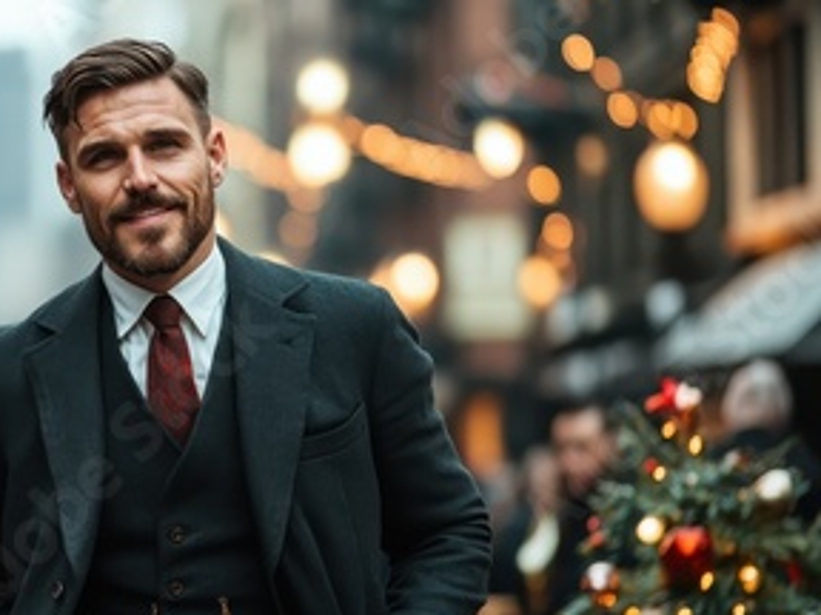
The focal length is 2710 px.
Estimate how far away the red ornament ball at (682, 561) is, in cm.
712.5
